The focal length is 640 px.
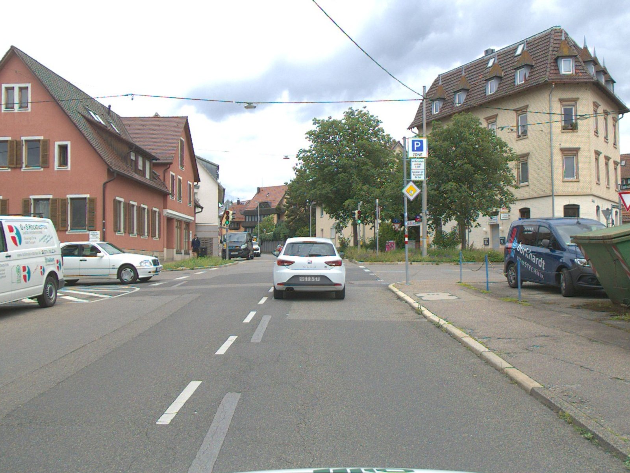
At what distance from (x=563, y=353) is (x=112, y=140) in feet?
98.9

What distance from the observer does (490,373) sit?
23.1 ft

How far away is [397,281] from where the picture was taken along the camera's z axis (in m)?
21.3

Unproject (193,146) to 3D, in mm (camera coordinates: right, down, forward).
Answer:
(-8751, -6202, 46067)

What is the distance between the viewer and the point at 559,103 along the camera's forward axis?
43405mm

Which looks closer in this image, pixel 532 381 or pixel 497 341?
pixel 532 381

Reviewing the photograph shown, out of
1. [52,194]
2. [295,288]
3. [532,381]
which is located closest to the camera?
[532,381]

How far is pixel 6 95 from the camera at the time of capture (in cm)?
3149

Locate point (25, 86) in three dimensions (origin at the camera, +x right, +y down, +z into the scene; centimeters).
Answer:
(-1412, -697, 3133)

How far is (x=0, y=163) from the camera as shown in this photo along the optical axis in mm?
32484

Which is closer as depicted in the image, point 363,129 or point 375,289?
point 375,289

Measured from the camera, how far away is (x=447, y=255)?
111 ft

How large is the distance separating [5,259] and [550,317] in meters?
10.2

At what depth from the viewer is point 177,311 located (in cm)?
1302

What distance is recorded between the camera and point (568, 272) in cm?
1418

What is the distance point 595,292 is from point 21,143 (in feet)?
88.9

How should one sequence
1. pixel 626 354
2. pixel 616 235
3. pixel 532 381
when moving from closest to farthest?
1. pixel 532 381
2. pixel 626 354
3. pixel 616 235

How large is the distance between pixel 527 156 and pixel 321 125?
1506 centimetres

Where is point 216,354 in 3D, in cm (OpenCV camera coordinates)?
(-127, 146, 826)

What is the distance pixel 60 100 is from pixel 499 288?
24.5 metres

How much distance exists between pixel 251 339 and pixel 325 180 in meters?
38.2

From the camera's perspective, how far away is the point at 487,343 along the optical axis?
28.8ft

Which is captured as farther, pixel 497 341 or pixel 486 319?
pixel 486 319
